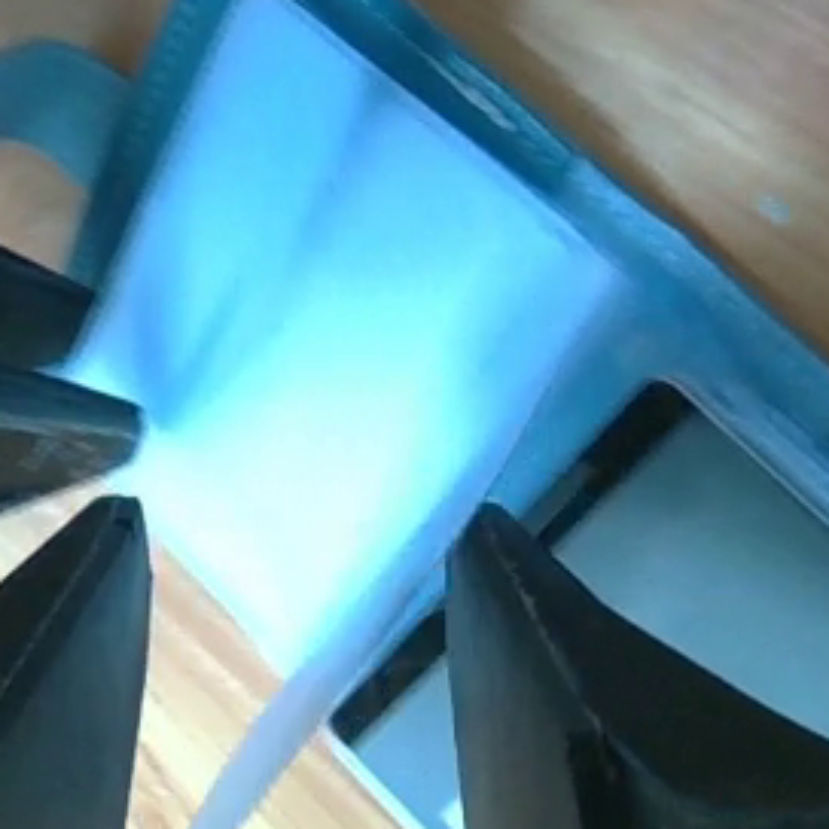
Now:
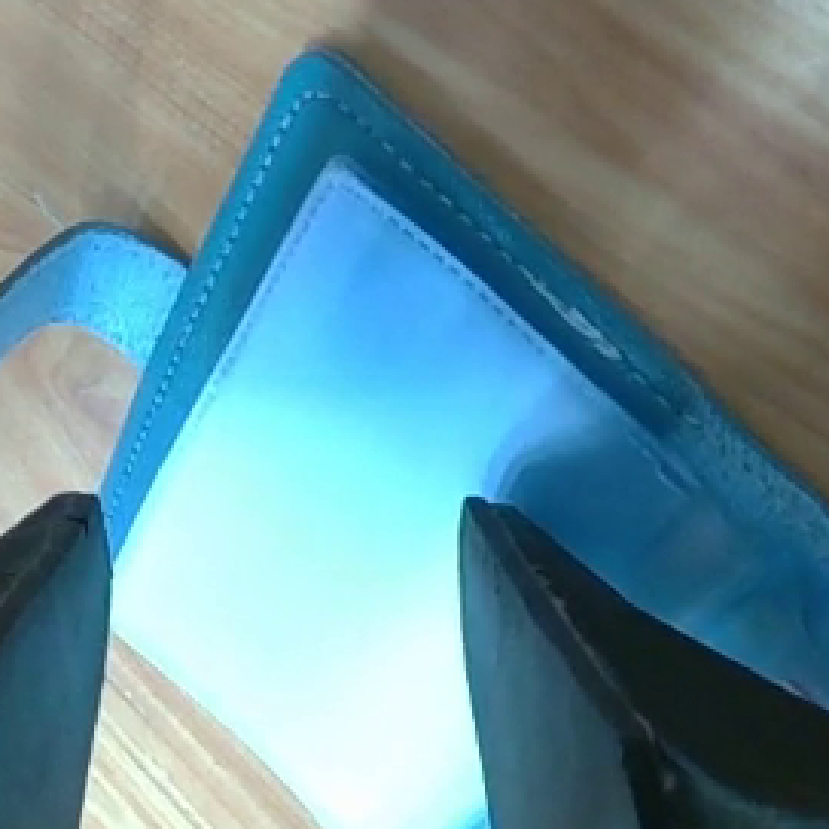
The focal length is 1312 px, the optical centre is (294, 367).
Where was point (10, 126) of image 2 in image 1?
out of view
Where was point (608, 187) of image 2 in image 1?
out of view
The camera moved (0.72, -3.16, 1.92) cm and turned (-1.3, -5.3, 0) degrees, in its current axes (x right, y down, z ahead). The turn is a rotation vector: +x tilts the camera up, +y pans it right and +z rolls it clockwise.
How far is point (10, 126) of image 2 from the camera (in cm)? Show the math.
In image 1: out of view, so can't triangulate
Depth: about 19.2 cm
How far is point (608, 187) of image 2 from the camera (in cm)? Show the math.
In image 1: out of view, so can't triangulate
Depth: about 13.0 cm
